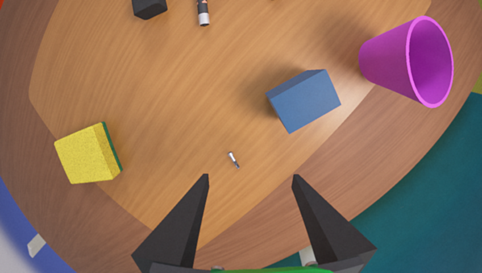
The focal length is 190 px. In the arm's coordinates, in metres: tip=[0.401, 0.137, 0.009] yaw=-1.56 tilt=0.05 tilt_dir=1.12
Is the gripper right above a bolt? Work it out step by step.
Bolt: pixel (233, 159)
Spot straight below the gripper: (250, 150)
Offset right in the picture ≈ -0.018 m
Offset up in the picture ≈ -0.010 m
Picture right, in the arm's axes = (cos(yaw), sin(yaw)) = (cos(-1.56), sin(-1.56)) = (0.011, -1.000)
Picture up, in the arm's axes = (-sin(yaw), cos(yaw)) = (1.000, 0.011)
Move = offset right × picture right + offset up × picture up = -0.018 × (0.011, -1.000) + (-0.010) × (1.000, 0.011) = (-0.010, 0.018) m
New position = tip + move = (0.401, 0.137) + (-0.010, 0.018) = (0.391, 0.155) m
Length of the move = √((-0.010)² + 0.018²) = 0.021 m
Lined up (within 0.02 m)? 0.021 ≥ 0.02, so no
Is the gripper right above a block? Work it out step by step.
Block: pixel (303, 99)
Spot straight below the gripper: (250, 150)
Offset right in the picture ≈ 0.039 m
Offset up in the picture ≈ 0.064 m
Picture right, in the arm's axes = (cos(yaw), sin(yaw)) = (cos(-1.56), sin(-1.56)) = (0.011, -1.000)
Picture up, in the arm's axes = (-sin(yaw), cos(yaw)) = (1.000, 0.011)
Move = offset right × picture right + offset up × picture up = 0.039 × (0.011, -1.000) + 0.064 × (1.000, 0.011) = (0.064, -0.038) m
New position = tip + move = (0.401, 0.137) + (0.064, -0.038) = (0.465, 0.099) m
Length of the move = √(0.064² + (-0.038)²) = 0.074 m
Lined up (within 0.02 m)? 0.074 ≥ 0.02, so no
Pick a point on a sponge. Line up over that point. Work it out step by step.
Sponge: pixel (89, 155)
Spot straight below the gripper: (250, 150)
Offset right in the picture ≈ -0.205 m
Offset up in the picture ≈ -0.007 m
Picture right, in the arm's axes = (cos(yaw), sin(yaw)) = (cos(-1.56), sin(-1.56)) = (0.011, -1.000)
Picture up, in the arm's axes = (-sin(yaw), cos(yaw)) = (1.000, 0.011)
Move = offset right × picture right + offset up × picture up = -0.205 × (0.011, -1.000) + (-0.007) × (1.000, 0.011) = (-0.009, 0.205) m
New position = tip + move = (0.401, 0.137) + (-0.009, 0.205) = (0.392, 0.342) m
Length of the move = √((-0.009)² + 0.205²) = 0.205 m
Already lined up (within 0.02 m)? 0.205 ≥ 0.02, so no
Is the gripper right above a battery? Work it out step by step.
Battery: pixel (203, 12)
Spot straight below the gripper: (250, 150)
Offset right in the picture ≈ -0.048 m
Offset up in the picture ≈ 0.144 m
Picture right, in the arm's axes = (cos(yaw), sin(yaw)) = (cos(-1.56), sin(-1.56)) = (0.011, -1.000)
Picture up, in the arm's axes = (-sin(yaw), cos(yaw)) = (1.000, 0.011)
Move = offset right × picture right + offset up × picture up = -0.048 × (0.011, -1.000) + 0.144 × (1.000, 0.011) = (0.143, 0.050) m
New position = tip + move = (0.401, 0.137) + (0.143, 0.050) = (0.544, 0.187) m
Length of the move = √(0.143² + 0.050²) = 0.151 m
Lined up (within 0.02 m)? 0.151 ≥ 0.02, so no
